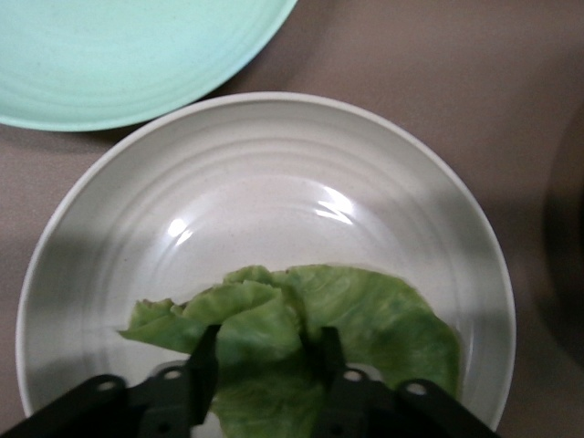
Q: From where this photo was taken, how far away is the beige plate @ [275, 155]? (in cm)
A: 15.0 centimeters
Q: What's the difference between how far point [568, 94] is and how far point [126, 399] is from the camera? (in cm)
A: 6.1 centimeters
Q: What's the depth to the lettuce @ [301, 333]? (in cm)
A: 14.6 centimeters
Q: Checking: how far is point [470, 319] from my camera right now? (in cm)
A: 15.7 centimeters
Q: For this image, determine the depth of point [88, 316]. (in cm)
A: 14.9 centimeters
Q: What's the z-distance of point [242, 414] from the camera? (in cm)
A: 14.9 centimeters
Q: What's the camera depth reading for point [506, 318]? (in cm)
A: 14.8 centimeters
